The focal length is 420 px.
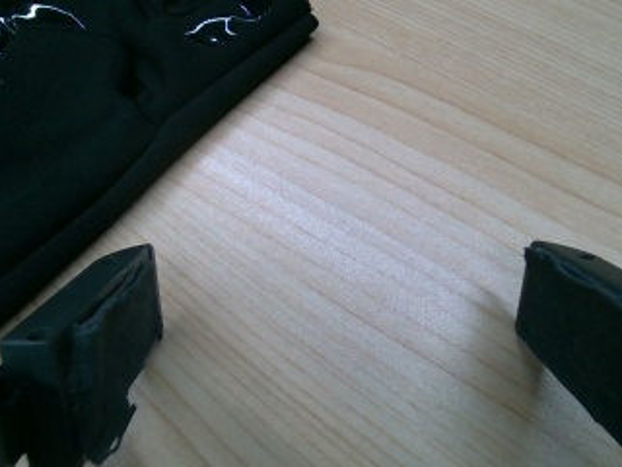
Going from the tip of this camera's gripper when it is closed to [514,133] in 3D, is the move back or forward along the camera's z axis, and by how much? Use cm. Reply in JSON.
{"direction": "forward", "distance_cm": 2.3}

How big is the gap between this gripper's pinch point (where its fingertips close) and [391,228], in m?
0.02

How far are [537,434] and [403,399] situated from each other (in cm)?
3.2

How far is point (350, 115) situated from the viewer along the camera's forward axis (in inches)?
5.37

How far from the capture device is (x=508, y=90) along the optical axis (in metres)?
0.14

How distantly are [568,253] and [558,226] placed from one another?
48 mm

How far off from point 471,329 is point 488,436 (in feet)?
0.08

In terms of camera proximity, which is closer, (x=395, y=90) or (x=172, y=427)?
(x=172, y=427)

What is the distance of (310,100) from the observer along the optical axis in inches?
5.45

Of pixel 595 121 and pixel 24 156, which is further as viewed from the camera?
pixel 595 121

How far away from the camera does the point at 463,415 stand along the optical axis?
10.1 cm

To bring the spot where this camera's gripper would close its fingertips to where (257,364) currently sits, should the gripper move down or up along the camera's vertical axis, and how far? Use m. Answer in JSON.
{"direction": "down", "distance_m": 0.026}

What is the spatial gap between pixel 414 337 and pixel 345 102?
7.7 centimetres

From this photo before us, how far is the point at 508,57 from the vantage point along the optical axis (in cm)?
15.1

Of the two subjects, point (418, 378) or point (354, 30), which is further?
point (354, 30)

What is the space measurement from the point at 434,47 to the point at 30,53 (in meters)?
0.13

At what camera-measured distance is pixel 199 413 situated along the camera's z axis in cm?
9.9

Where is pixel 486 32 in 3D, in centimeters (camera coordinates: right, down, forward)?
(6.5, -7.4, 15.6)

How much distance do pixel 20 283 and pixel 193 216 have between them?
0.153ft

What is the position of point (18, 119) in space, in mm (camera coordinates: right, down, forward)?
(-81, -31, 114)

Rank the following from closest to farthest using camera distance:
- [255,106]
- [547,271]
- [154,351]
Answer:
[547,271]
[154,351]
[255,106]

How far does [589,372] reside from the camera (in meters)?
0.07

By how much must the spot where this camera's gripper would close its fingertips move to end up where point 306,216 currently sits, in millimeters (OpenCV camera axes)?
(-7, -11, 8)

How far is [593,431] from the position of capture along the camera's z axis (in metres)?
0.10

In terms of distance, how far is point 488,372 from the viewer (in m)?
0.11

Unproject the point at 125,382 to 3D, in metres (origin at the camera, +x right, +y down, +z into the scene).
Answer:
(-0.032, 0.026, 0.073)

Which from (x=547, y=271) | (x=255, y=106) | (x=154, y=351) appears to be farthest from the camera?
(x=255, y=106)
